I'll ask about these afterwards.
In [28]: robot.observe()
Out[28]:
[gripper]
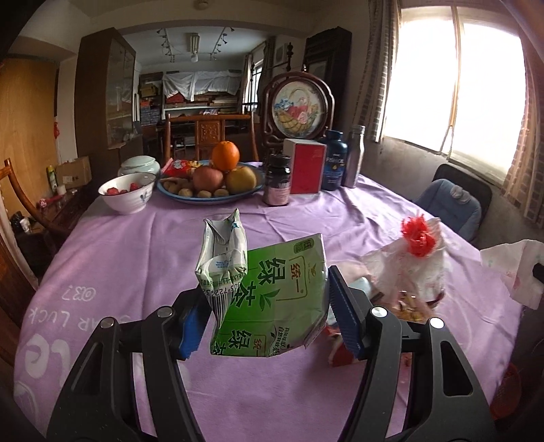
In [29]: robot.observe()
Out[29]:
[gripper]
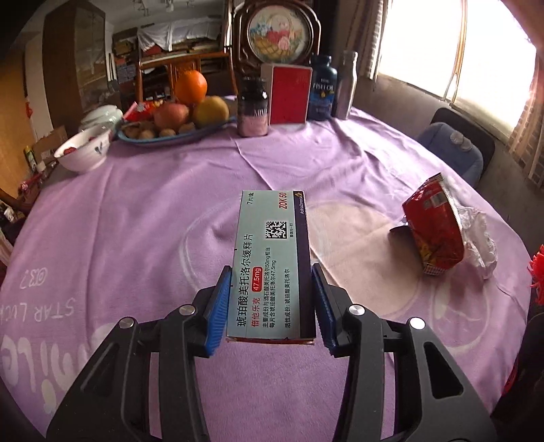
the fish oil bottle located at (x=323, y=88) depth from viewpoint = 43.0 centimetres
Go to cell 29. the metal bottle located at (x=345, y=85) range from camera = 47.6 centimetres
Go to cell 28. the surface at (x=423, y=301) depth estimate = 21.0 centimetres
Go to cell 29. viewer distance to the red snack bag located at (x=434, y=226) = 18.9 centimetres
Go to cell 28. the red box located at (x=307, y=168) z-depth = 54.1 centimetres
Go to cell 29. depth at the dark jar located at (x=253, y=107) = 34.2 centimetres
